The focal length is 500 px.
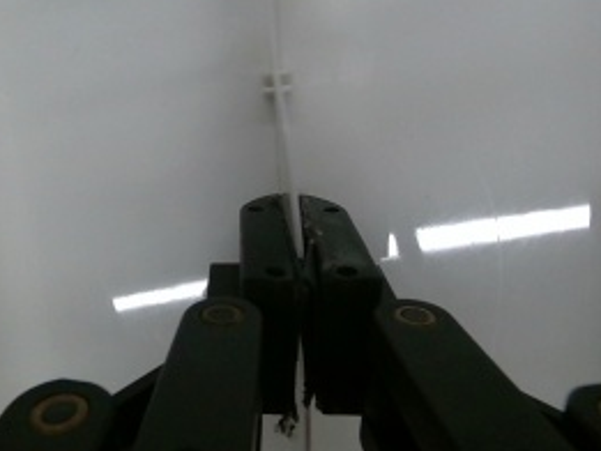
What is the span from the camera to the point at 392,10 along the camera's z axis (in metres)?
0.102

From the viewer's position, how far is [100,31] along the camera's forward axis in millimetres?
102

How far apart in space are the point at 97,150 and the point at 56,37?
2.6cm

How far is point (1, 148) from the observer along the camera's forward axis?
107mm

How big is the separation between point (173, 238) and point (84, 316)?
3.0cm

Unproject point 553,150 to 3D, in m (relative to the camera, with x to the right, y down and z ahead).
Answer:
(0.051, -0.015, 0.108)

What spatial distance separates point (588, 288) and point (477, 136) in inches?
1.62

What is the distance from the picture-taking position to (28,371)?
0.118m

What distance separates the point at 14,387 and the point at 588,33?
151mm

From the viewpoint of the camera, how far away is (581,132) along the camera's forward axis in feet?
0.352

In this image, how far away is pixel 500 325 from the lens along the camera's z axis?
0.116 meters

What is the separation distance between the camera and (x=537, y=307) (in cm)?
11.5

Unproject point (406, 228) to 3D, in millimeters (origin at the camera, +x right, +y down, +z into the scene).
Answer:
(22, 1, 111)

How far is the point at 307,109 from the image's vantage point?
10.6cm

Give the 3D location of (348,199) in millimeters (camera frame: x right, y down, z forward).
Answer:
(10, -6, 110)

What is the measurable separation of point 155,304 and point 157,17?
2.52 inches

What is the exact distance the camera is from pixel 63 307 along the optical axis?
11.5cm
